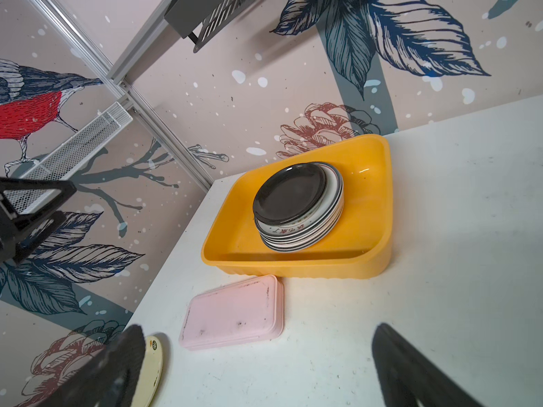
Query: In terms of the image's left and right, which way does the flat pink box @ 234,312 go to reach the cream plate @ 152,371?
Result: left
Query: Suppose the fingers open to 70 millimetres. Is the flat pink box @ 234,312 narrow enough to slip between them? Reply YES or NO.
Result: NO
